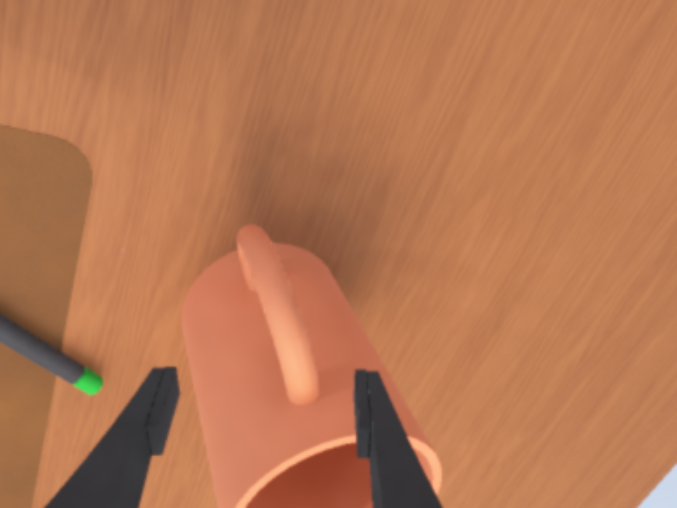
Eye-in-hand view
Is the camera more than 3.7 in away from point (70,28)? yes
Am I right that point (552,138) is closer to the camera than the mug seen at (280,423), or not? no
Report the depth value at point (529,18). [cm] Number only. 24
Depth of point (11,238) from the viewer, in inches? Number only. 8
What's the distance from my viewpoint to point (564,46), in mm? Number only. 248
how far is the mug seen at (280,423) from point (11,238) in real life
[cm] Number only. 12
